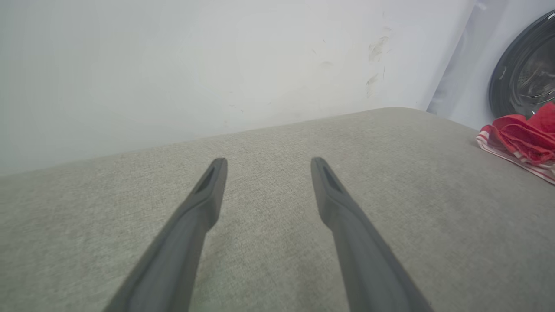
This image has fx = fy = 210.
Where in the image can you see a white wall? x=173, y=65
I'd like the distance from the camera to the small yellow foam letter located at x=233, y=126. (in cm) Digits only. Not visible.
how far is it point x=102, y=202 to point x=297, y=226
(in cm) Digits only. 15.7
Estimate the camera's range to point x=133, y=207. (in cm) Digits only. 16.3
